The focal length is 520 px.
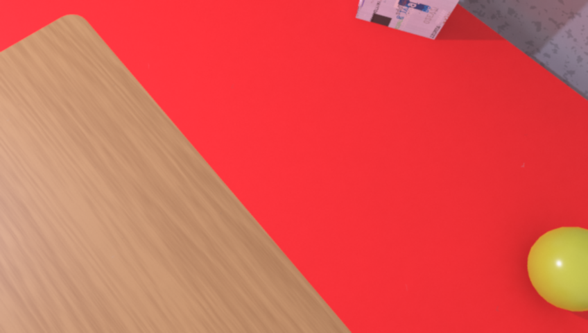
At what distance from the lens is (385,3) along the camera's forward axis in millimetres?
535

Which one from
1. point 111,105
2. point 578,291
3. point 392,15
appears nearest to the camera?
point 578,291

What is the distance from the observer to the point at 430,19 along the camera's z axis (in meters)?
0.54

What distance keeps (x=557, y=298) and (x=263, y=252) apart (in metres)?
0.26

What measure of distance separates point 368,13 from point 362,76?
0.230 ft

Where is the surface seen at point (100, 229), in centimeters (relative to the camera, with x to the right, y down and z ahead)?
(-17.1, 5.6, 46.2)

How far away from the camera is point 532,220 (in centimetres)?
51.0

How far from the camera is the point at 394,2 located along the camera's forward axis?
53.0 cm

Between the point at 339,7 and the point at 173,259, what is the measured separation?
31.7 cm

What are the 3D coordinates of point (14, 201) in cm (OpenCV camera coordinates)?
(-24.7, 3.1, 46.3)

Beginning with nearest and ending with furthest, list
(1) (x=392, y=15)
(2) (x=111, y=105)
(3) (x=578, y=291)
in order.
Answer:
(3) (x=578, y=291), (2) (x=111, y=105), (1) (x=392, y=15)

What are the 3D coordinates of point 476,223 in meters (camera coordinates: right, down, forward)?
(0.175, 0.055, 0.503)

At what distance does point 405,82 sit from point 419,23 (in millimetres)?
65

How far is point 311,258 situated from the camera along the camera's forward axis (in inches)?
18.68

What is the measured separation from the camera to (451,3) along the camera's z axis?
1.678 feet

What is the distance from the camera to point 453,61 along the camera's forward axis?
0.56 meters

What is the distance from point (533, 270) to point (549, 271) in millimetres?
18

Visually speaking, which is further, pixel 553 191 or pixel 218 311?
pixel 553 191

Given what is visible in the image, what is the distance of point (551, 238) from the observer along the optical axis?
0.45 m

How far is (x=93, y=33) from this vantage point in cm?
52.6

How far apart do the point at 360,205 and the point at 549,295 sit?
0.588 ft

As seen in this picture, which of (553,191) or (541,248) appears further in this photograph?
(553,191)
